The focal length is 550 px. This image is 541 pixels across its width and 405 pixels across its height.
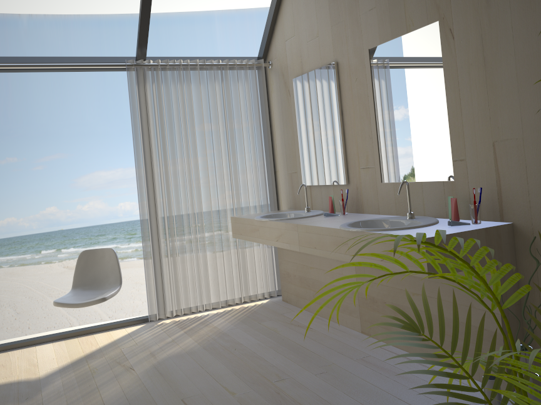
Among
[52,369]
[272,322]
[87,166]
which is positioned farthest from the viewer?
[87,166]

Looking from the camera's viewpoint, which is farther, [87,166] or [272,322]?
[87,166]

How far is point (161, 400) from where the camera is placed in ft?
9.61

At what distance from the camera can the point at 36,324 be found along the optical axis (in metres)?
13.7

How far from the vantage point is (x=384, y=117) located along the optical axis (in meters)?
3.44

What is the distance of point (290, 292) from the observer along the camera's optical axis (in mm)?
4658

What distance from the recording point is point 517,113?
2.53 meters

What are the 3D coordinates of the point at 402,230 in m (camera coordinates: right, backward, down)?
(0.65, -2.74, 0.14)

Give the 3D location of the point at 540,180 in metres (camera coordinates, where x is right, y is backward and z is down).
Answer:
(1.20, -2.47, -0.10)

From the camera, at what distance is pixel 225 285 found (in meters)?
4.67

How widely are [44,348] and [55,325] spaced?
35.0 ft

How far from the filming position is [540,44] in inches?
93.2

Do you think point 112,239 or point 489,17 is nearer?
point 489,17

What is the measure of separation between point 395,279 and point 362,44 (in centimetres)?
151

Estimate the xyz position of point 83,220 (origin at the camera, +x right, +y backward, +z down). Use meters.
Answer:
(-4.71, -14.05, 0.44)

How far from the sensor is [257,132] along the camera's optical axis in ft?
15.8

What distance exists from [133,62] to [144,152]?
0.72 m

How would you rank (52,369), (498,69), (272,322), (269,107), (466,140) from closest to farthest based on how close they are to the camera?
1. (498,69)
2. (466,140)
3. (52,369)
4. (272,322)
5. (269,107)

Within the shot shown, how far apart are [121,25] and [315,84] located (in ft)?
37.7

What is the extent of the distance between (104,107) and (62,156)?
1623mm

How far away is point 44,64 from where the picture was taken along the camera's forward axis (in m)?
4.05

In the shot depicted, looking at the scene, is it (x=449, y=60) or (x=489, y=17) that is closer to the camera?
(x=489, y=17)

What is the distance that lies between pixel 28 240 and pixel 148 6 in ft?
36.0
